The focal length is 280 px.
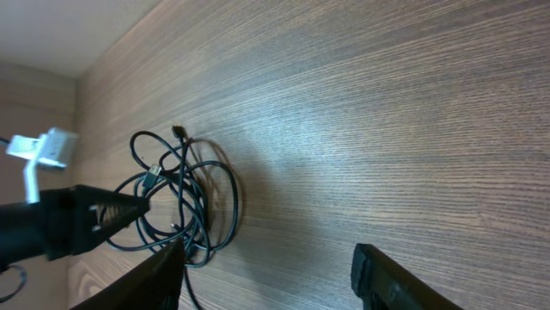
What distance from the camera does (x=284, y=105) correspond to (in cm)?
31.3

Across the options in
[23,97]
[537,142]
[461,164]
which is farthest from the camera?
[23,97]

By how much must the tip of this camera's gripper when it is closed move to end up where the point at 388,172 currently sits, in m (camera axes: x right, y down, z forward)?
(0.098, -0.020, 0.138)

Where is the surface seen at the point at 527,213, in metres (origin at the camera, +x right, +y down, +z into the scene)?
(0.161, 0.037, 0.175)

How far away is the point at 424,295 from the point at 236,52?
1.190ft

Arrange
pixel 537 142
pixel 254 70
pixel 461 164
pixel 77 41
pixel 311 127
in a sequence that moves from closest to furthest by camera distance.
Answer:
pixel 537 142
pixel 461 164
pixel 311 127
pixel 254 70
pixel 77 41

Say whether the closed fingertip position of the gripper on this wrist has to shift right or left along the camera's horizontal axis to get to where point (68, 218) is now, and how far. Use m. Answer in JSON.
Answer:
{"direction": "left", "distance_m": 0.196}

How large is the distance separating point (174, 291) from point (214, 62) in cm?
36.9

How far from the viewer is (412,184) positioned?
0.722 ft

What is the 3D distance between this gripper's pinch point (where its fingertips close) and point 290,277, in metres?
0.220

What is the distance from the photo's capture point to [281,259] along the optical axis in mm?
302

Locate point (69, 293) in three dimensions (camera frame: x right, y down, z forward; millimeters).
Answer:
(-609, 416, 828)

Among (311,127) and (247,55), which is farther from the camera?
(247,55)

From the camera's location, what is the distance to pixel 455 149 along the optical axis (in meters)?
0.202

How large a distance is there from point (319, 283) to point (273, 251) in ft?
0.204

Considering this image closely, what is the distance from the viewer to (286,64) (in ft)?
1.028

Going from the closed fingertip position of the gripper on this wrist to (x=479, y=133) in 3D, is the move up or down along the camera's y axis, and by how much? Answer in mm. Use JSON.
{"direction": "up", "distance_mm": 50}

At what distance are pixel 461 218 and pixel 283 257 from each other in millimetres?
174

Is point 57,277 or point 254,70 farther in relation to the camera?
point 57,277

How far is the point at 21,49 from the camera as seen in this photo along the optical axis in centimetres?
71.5

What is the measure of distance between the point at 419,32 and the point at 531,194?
14.0 centimetres

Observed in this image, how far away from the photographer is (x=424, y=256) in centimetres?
21.2

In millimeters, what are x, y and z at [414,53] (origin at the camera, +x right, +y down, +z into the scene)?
(116, -81, 225)

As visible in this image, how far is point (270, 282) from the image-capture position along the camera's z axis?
310mm

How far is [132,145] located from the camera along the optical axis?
55.5 centimetres

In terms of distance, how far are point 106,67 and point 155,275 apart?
2.629ft

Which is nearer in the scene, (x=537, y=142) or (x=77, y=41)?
(x=537, y=142)
